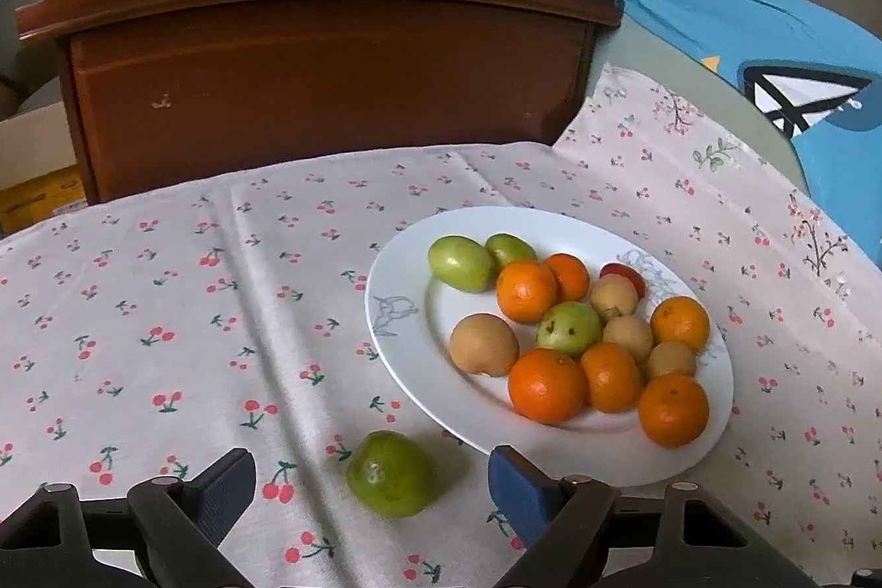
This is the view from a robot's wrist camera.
<question>Teleop here, how wide is the green fruit at pixel (391, 475) so I can set the jaws?
Options: 1.9 cm | 3.2 cm | 5.3 cm</question>
<answer>3.2 cm</answer>
<question>Find the depth of the cherry-print cloth.
Options: 15.7 cm | 22.3 cm</question>
<answer>22.3 cm</answer>
